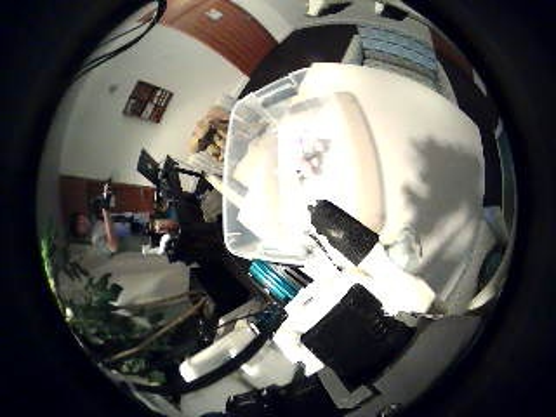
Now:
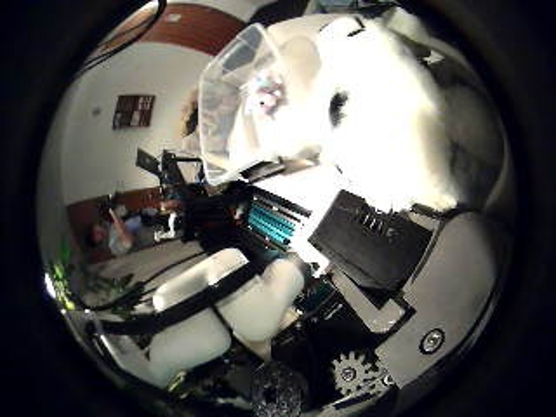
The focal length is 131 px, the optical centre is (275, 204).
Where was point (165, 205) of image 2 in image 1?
[160, 225]
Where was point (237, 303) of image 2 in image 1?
[258, 369]
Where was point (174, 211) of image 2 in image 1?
[168, 232]
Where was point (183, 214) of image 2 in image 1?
[177, 237]
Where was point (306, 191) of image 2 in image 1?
[320, 268]
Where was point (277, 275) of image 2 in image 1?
[287, 345]
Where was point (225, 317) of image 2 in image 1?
[249, 378]
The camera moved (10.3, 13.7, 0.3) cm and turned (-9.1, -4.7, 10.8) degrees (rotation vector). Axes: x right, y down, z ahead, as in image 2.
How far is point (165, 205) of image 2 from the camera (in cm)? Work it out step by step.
In image 1: (160, 225)
Lens distortion: too large to triangulate
Depth: about 70.0 cm
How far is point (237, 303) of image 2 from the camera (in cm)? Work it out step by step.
In image 1: (258, 369)
Lens distortion: too large to triangulate
Depth: about 18.0 cm
